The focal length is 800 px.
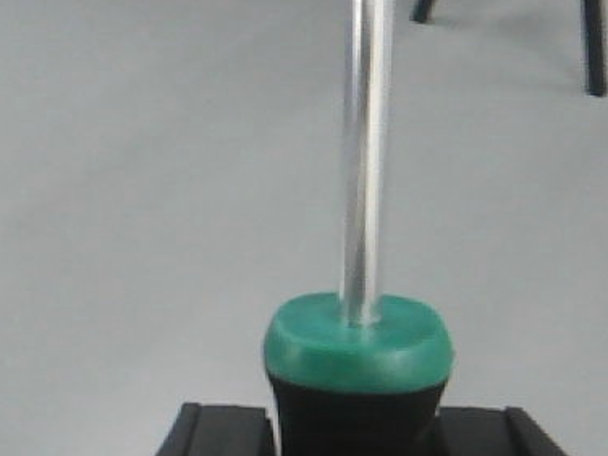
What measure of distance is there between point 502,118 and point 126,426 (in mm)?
1071

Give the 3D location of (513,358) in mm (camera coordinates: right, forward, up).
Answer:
(372, 1398, -231)

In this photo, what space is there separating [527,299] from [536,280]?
51mm

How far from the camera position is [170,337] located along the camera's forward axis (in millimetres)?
1508

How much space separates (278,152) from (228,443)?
175.3 centimetres

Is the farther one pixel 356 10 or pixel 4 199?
pixel 4 199

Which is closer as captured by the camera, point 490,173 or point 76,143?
point 490,173

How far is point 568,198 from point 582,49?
54.7cm

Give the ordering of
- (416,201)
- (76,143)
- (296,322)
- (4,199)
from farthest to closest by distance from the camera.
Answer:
(76,143)
(4,199)
(416,201)
(296,322)

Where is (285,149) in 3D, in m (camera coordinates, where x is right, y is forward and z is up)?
(-0.041, 1.852, 0.180)

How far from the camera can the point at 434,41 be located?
2086mm

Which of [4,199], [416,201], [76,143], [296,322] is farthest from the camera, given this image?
[76,143]

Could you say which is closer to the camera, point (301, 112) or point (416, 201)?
point (416, 201)

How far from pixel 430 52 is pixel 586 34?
395 mm

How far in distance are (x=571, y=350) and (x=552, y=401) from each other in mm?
116

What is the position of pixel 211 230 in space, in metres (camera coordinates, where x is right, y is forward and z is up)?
(-0.193, 1.694, -0.005)

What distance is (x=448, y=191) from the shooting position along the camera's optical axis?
67.09 inches

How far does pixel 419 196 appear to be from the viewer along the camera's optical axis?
5.582ft

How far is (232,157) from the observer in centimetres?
184.8

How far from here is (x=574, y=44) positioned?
6.636 feet

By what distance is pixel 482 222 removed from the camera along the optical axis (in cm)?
163.2

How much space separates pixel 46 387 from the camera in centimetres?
145.9

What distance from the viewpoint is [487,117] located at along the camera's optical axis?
1.859 m
